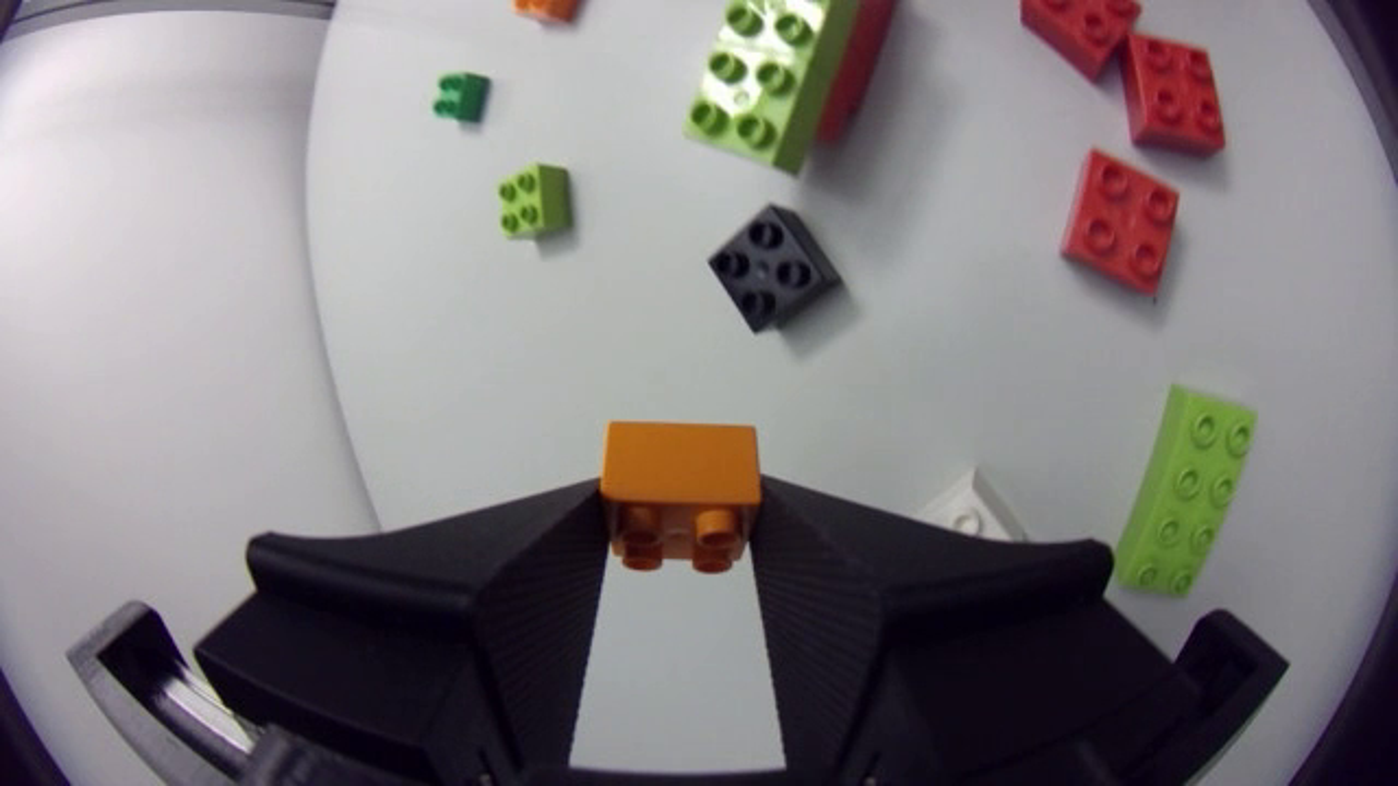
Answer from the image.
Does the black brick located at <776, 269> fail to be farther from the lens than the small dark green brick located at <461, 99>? yes
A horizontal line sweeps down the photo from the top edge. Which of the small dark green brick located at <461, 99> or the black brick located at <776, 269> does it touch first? the small dark green brick
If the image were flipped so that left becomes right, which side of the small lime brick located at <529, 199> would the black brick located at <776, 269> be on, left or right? left
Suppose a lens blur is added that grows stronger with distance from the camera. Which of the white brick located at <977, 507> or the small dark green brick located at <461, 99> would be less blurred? the white brick
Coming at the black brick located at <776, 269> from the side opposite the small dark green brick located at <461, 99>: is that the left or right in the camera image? right
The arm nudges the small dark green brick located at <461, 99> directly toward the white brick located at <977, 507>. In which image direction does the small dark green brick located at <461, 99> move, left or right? right
